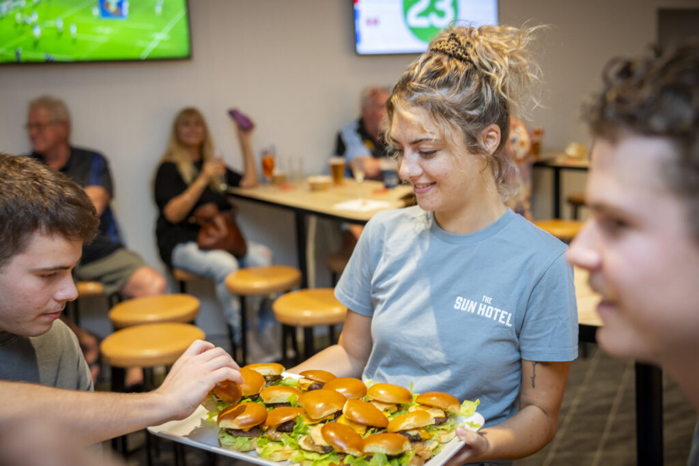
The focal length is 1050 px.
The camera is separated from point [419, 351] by 1.76 m.
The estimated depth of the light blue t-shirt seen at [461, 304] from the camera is 1.75 m.
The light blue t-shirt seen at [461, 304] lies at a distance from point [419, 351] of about 0.10 m.
